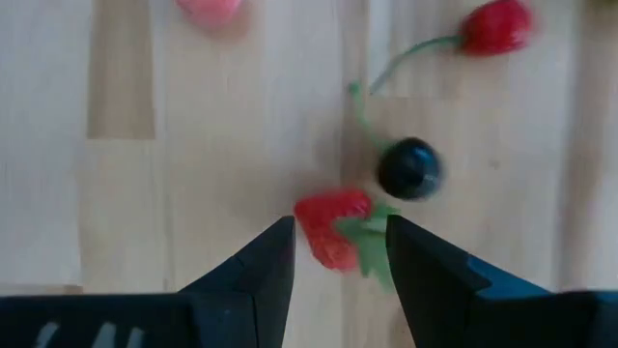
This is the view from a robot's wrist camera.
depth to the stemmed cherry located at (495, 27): 11.3 centimeters
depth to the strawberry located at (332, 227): 11.7 centimeters
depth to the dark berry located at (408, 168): 11.7 centimeters
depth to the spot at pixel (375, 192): 13.4 centimeters
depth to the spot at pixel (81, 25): 12.8 centimeters
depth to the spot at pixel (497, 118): 12.8 centimeters
